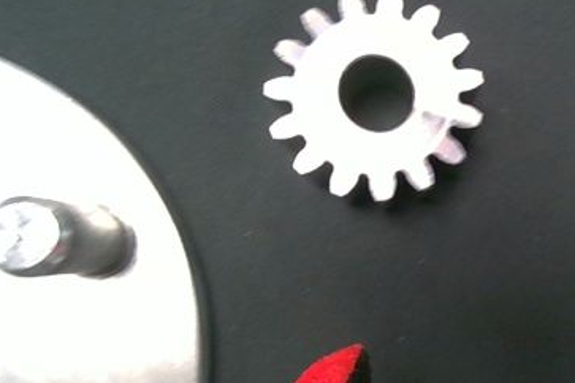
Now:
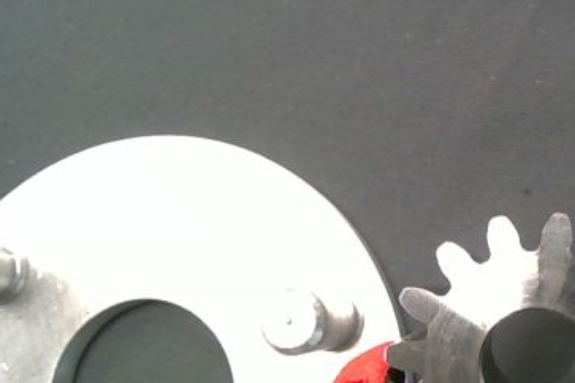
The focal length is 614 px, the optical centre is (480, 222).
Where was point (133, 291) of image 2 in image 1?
out of view
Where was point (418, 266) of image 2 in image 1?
[202, 171]
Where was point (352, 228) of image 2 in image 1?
[113, 132]
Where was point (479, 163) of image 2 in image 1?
[262, 52]
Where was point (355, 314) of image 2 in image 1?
[121, 229]
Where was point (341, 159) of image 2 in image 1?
[91, 52]
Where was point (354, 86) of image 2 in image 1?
out of view
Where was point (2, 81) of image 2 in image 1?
out of view
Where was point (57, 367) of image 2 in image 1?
out of view
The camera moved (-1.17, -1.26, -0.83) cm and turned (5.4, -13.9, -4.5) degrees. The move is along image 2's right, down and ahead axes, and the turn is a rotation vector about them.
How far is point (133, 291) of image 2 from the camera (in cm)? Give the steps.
Same point in image 1: out of view, so can't triangulate
Depth by eye ≈ 15.3 cm
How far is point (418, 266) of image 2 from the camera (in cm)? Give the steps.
Same point in image 1: (202, 171)
Lens distortion: small
Corrected for the turn = (202, 171) rotated by (-5.4, 13.9, 4.5) degrees = (370, 216)
Disparity in y = 216 − 266 = -50 px
Pixels from centre = 216 − 222 = -6 px
Depth = (focal length × move down − pixels from centre × move ahead) ÷ disparity = (614 × (-1.26) − (-6) × (-0.83)) ÷ (-50) = (-773.64 − 4.98) ÷ (-50) = -778.62 ÷ (-50) = 15.6 cm
